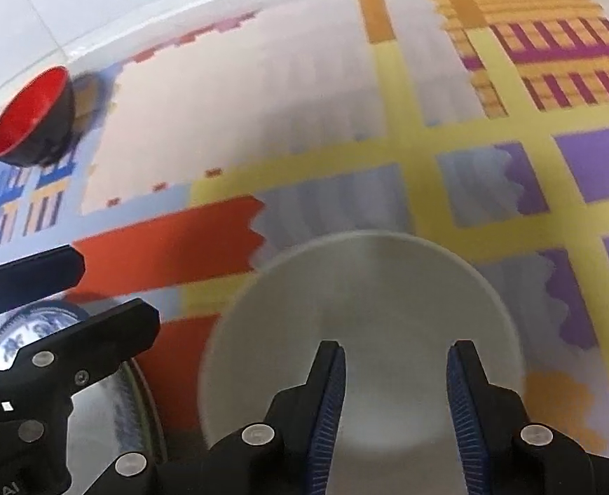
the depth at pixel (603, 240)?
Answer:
0.204 metres
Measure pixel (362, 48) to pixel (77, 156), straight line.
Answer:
0.288 metres
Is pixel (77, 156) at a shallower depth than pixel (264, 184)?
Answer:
No
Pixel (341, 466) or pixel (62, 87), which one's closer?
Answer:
Pixel (341, 466)
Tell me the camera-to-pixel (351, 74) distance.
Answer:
0.321 metres
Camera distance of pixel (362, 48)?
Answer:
0.332 metres
